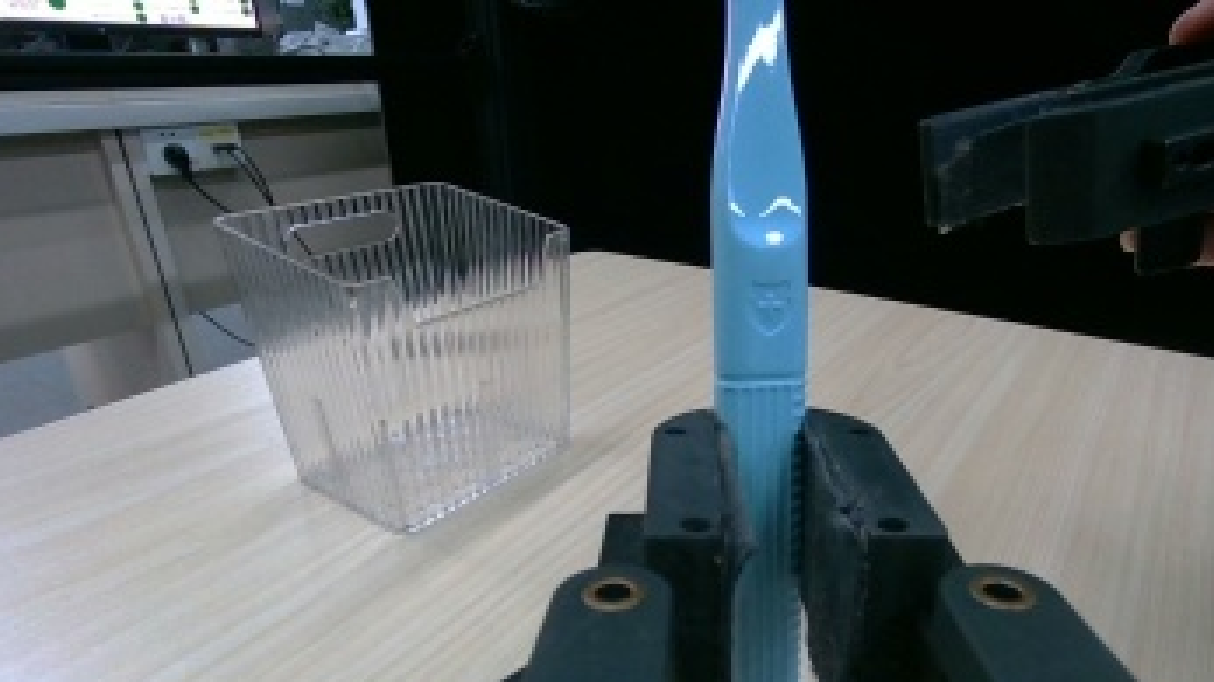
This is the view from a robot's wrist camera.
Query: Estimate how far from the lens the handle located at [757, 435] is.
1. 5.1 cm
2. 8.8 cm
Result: 2
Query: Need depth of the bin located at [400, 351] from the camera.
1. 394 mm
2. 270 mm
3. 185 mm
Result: 2
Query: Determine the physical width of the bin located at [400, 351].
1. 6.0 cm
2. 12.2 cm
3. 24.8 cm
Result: 2
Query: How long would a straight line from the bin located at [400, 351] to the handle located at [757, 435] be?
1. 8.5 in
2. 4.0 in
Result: 1
